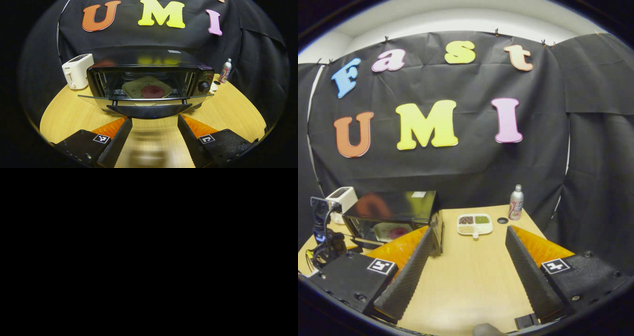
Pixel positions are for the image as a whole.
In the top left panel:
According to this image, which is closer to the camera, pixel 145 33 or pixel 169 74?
pixel 169 74

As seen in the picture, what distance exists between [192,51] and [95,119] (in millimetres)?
708

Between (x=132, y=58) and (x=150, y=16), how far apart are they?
476mm

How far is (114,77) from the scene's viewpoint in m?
0.301

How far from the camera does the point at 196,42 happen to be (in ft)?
1.756

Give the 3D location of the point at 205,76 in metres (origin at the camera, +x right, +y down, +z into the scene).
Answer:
(0.134, -0.020, 0.188)

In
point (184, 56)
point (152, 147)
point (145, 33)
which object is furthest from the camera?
point (145, 33)

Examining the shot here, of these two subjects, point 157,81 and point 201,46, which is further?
point 201,46

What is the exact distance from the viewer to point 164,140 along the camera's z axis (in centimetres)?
19.8

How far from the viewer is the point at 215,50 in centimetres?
55.2

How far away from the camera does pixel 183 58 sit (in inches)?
9.52

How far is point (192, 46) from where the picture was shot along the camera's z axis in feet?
1.802

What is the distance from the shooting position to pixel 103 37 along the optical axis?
0.483 metres

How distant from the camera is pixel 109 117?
264mm

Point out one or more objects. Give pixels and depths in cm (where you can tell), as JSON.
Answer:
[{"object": "white toaster", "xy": [77, 70]}, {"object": "black electric oven", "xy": [204, 73], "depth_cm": 18.5}, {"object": "pale square plate", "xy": [135, 85], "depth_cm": 31.4}, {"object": "wooden table", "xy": [232, 115]}, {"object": "drink can", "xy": [226, 70], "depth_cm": 38.8}]

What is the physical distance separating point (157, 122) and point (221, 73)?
494mm

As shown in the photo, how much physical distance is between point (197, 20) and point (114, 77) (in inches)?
27.27

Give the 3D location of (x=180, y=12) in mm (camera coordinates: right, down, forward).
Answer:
(206, -563, 422)
